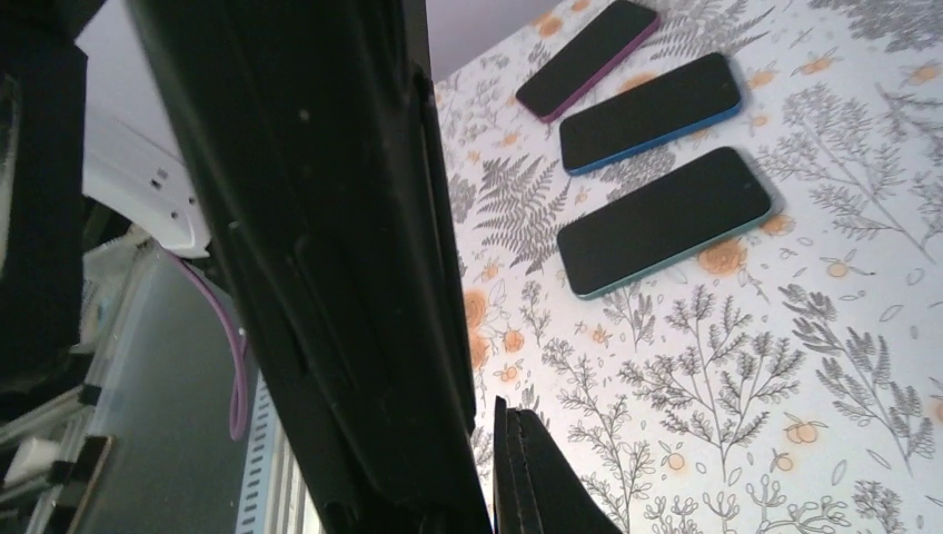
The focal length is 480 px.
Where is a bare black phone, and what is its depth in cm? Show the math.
Position in the image: (705, 203)
Edges: (566, 271), (754, 177)
Size in the image = sqrt((754 - 566)**2 + (271 - 177)**2) = 210 px
Real size ~ 14.5 cm
Depth = focal length * real size / size in the image = 480 * 14.5 / 210 = 33.1 cm
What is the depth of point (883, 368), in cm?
25.0
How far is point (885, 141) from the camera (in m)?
0.299
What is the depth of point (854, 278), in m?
0.275
